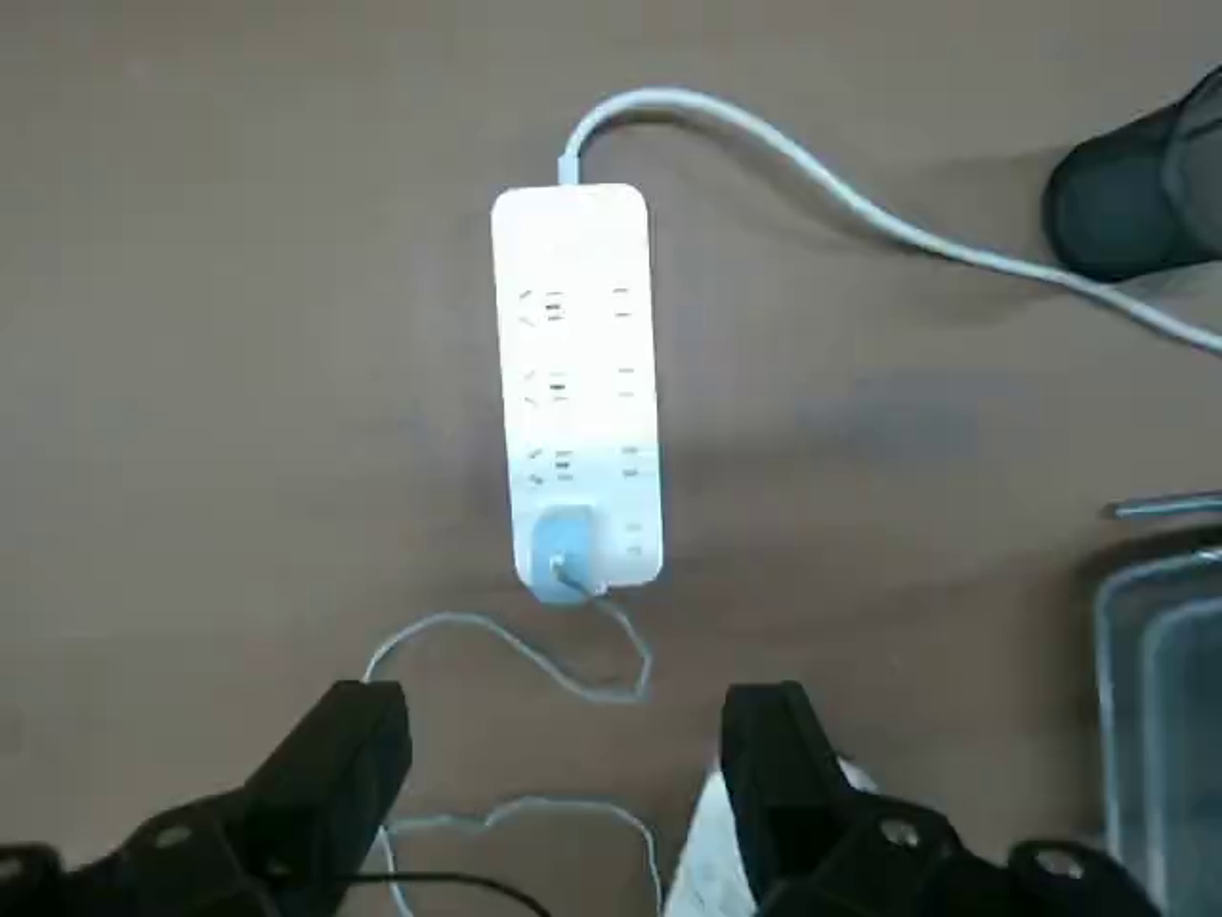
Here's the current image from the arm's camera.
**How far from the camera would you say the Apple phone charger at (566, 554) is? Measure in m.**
0.375 meters

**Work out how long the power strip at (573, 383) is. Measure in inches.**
8.3 inches

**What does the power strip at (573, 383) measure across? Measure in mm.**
79 millimeters

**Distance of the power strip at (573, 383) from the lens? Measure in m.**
0.382 meters

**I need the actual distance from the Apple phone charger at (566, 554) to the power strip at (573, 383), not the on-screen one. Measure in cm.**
8.8 centimeters

